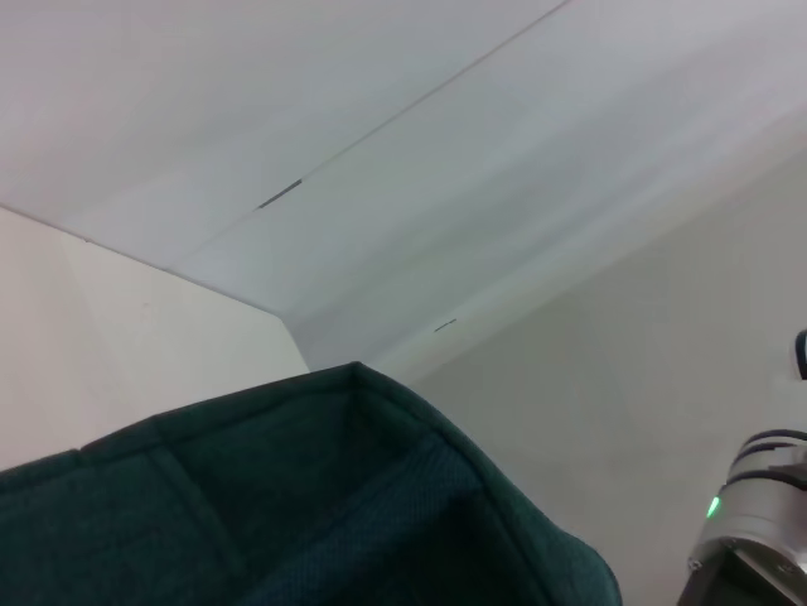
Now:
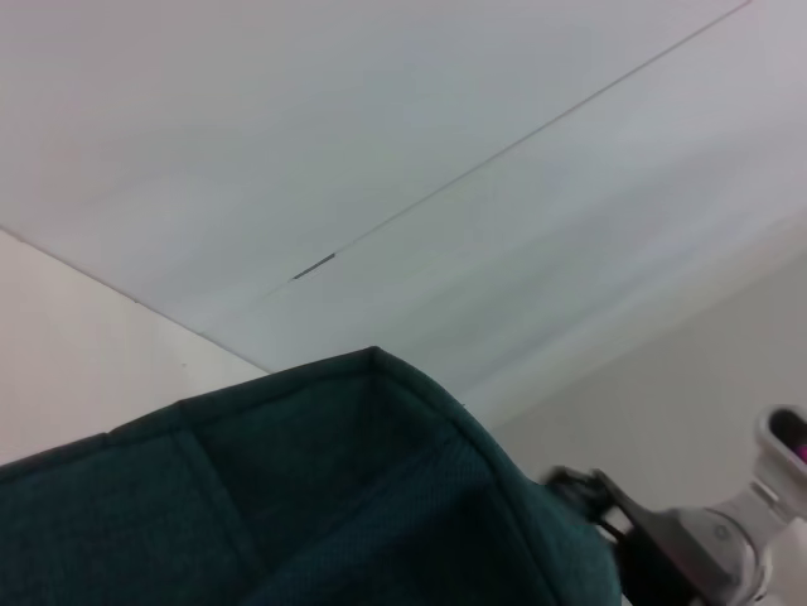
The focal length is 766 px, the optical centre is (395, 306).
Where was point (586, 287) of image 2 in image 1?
[577, 197]
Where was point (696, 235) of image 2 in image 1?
[693, 137]
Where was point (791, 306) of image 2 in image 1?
[791, 204]
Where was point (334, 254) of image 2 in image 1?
[300, 179]
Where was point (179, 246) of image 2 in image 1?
[125, 181]
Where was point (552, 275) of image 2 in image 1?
[540, 187]
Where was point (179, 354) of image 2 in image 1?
[140, 293]
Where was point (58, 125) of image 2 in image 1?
out of view
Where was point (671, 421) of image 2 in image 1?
[666, 326]
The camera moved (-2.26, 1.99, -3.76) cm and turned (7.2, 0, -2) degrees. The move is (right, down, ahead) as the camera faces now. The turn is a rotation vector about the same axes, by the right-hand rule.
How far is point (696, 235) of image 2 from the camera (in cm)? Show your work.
Same point in image 1: (693, 137)
Lens distortion: small
Without the rotation = (693, 137) rotated by (-7.2, 0, 2) degrees = (691, 246)
Disparity in y = 246 - 235 = 11 px
Pixels from centre = 246 - 306 = -60 px
Depth = (focal length * move down - pixels from centre * move ahead) / disparity = (766 * 1.99 - (-60) * (-3.76)) / 11 = (1524.34 - 225.6) / 11 = 1298.74 / 11 = 118.1 cm
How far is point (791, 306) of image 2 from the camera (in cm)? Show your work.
Same point in image 1: (791, 204)
Lens distortion: small
Without the rotation = (791, 204) rotated by (-7.2, 0, 2) degrees = (790, 315)
Disparity in y = 315 - 306 = 9 px, too small to triangulate
Estimated depth: about 163.7 cm
